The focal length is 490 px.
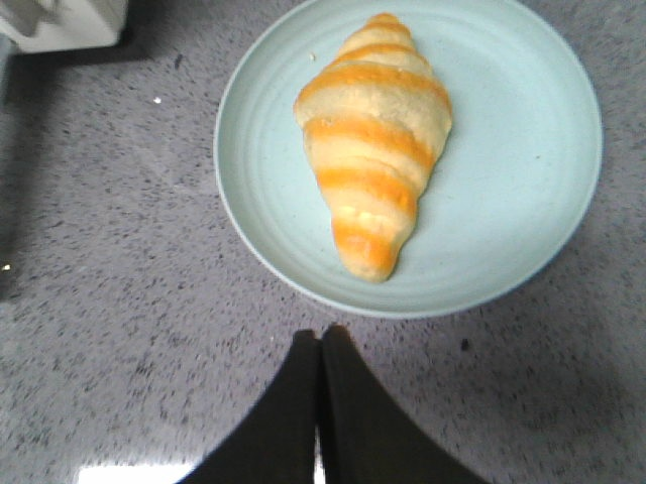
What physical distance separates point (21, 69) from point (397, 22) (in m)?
0.26

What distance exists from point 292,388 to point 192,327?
196mm

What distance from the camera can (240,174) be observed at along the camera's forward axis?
0.28 meters

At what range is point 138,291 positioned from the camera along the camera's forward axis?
278 millimetres

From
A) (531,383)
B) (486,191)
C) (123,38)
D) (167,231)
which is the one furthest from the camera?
(123,38)

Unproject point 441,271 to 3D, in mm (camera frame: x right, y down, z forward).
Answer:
(59, 21, 255)

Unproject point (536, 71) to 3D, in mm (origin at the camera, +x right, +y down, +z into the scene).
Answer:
(116, -89, 277)

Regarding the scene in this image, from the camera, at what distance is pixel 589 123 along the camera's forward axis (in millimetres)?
251

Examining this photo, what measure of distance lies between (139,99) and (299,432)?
29.6 cm

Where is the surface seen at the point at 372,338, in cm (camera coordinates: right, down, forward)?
(2.4, 5.5, 25.4)

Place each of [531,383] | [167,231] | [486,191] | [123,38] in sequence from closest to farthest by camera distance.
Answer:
[531,383]
[486,191]
[167,231]
[123,38]

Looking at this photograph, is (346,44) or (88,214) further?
(88,214)

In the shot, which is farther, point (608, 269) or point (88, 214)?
point (88, 214)

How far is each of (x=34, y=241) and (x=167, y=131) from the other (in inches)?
3.99

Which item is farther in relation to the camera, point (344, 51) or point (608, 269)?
point (344, 51)

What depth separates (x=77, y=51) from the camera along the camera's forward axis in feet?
1.11

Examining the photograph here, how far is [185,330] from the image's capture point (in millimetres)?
268

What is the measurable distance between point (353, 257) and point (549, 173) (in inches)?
4.52

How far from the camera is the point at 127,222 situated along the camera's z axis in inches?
11.53

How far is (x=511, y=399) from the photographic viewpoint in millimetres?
238

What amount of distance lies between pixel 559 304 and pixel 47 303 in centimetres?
27.6

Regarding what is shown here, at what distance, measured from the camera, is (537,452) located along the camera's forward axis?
0.754 ft

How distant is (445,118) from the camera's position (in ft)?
0.84
